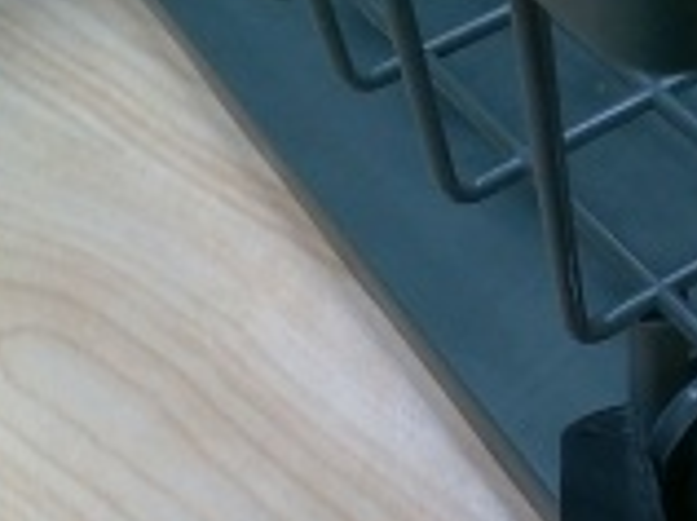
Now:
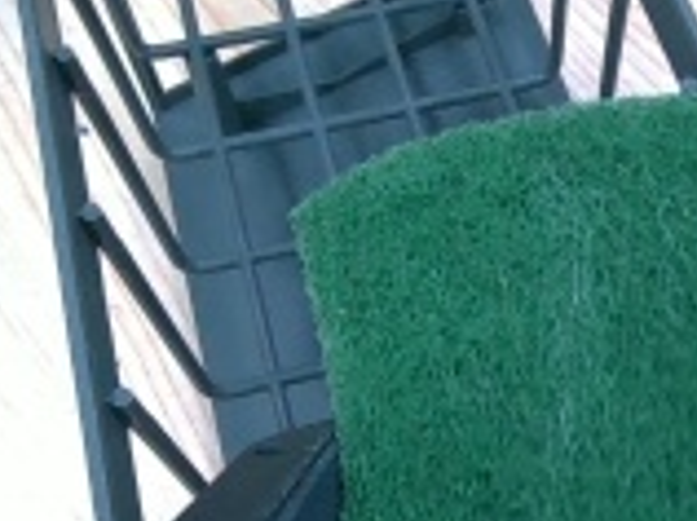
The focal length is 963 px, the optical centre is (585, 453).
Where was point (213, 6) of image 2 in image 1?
out of view
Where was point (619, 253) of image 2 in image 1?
out of view
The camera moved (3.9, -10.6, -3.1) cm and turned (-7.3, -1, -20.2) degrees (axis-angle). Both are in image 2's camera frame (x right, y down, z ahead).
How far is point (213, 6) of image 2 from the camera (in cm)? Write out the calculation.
Match in image 1: out of view, so can't triangulate
Depth ≈ 26.3 cm
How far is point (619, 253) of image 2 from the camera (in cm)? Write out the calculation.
Match in image 1: out of view, so can't triangulate
Depth ≈ 8.7 cm
